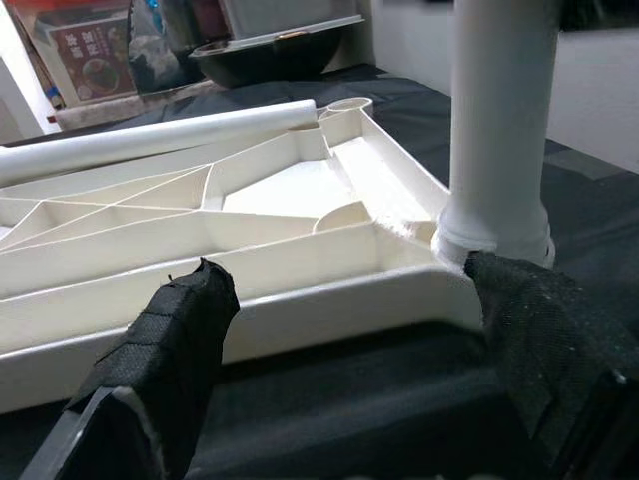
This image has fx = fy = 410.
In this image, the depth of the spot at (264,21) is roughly 0.771 meters.
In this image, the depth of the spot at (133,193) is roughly 0.349 meters.
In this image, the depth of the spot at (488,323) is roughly 0.094 meters.
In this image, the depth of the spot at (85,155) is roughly 0.403 meters.
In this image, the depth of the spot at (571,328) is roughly 0.067 meters.
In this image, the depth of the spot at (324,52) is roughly 0.820 meters.
